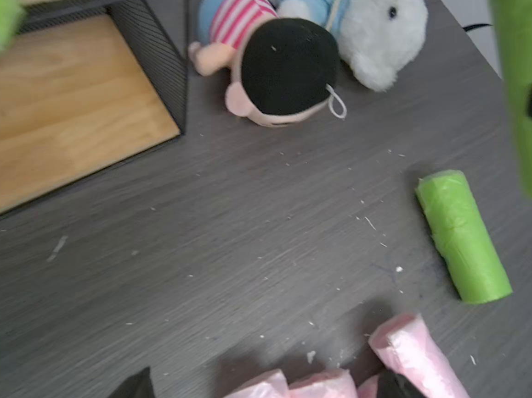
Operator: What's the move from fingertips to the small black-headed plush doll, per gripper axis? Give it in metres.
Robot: right by 0.018, up by 0.087, forward by 0.244
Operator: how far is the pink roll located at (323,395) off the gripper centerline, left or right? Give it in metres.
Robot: right by 0.048
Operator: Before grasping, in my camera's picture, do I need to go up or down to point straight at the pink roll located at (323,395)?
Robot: down
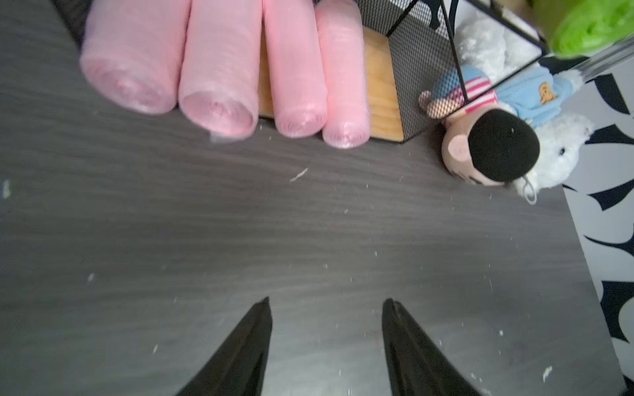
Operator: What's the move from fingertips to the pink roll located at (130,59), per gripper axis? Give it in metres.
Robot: left by 0.109, up by 0.093, forward by 0.081
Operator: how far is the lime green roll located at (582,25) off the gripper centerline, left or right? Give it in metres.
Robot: right by 0.135
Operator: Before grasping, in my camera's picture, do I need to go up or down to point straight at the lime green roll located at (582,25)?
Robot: up
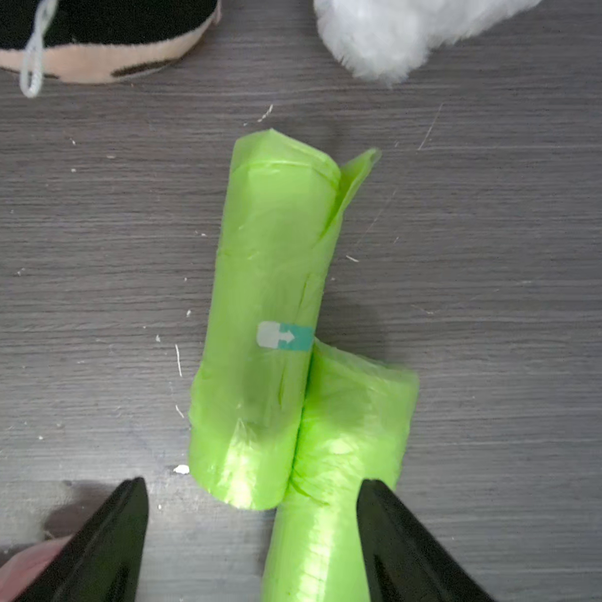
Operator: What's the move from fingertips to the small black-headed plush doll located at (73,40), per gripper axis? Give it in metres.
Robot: left by 0.067, up by 0.112, forward by 0.083
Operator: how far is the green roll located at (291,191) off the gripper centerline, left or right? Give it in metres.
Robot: right by 0.012
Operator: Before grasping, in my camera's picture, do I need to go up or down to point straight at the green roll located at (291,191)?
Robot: up
